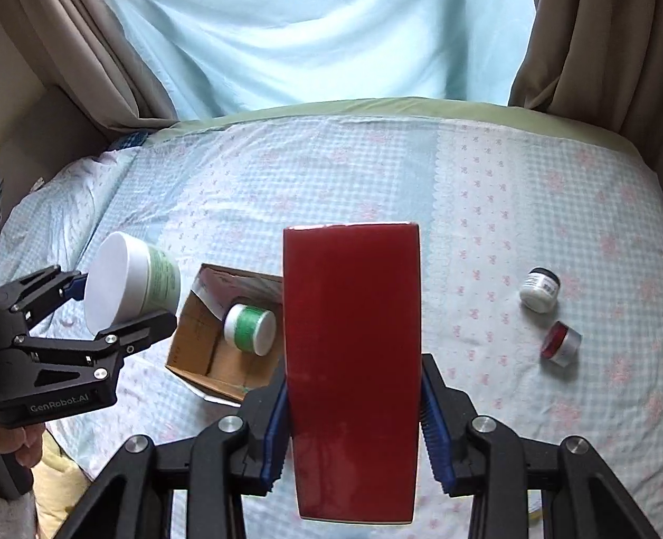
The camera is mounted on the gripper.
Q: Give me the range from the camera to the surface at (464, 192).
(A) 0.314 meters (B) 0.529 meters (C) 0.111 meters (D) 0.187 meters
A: B
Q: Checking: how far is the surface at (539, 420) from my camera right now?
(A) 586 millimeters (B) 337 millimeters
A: B
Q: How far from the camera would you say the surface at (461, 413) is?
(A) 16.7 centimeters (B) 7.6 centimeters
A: B
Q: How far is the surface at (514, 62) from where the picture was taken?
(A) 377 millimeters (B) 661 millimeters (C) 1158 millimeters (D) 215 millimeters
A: B
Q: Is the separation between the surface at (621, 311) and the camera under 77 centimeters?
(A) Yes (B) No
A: A
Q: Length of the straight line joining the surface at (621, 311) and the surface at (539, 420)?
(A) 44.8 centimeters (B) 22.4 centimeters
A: B
